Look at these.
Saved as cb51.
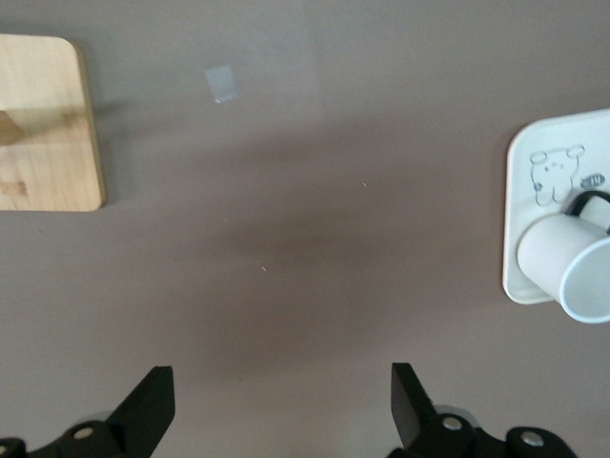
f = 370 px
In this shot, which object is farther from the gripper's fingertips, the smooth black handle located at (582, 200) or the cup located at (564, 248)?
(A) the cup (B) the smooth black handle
B
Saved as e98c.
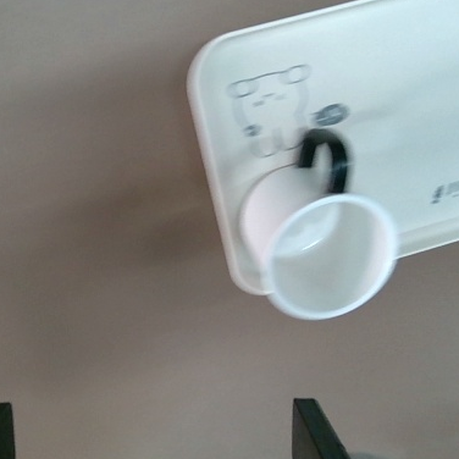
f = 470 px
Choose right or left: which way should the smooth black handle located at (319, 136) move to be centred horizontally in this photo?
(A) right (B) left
B
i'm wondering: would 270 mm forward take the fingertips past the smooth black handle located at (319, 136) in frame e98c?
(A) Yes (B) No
A
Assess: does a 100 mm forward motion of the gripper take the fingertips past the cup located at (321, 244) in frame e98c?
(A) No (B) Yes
A
